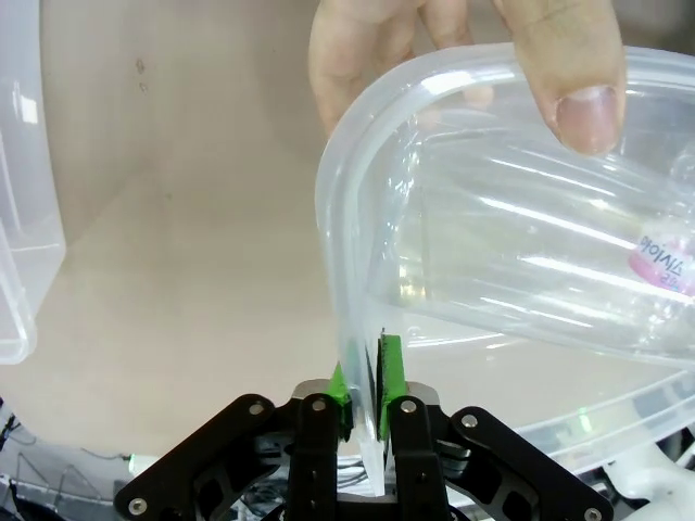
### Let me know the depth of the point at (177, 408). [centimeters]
Around 36.6 cm.

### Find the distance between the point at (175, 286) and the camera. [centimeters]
Around 28.6 cm.

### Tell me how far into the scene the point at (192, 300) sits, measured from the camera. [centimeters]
Around 29.4 cm.

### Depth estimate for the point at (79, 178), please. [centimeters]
Around 22.9 cm.

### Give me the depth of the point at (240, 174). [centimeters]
Around 24.5 cm.

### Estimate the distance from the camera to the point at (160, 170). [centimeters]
Around 23.7 cm.

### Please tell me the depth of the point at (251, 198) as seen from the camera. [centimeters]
Around 25.5 cm.

